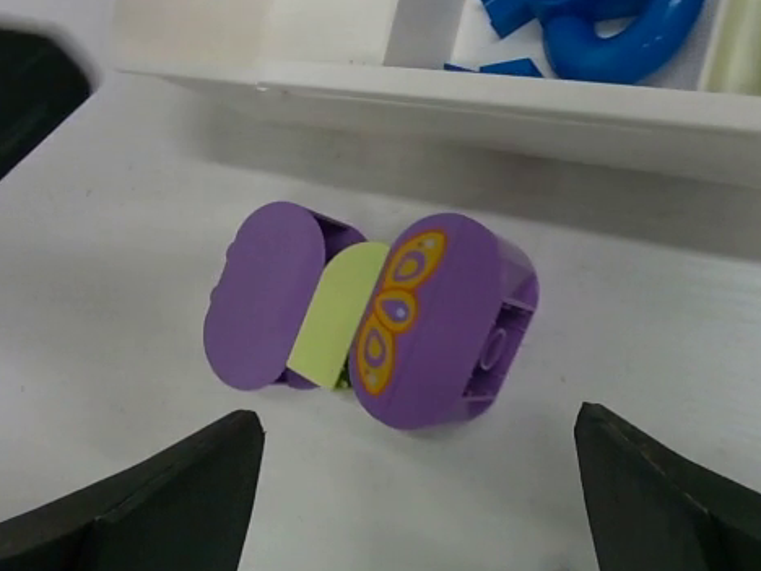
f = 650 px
From where this photo was taken, how far away is the yellow-green slab?
=> Depth: 0.195m.
How much length does the yellow-green slab have?
=> It's 0.044m long.
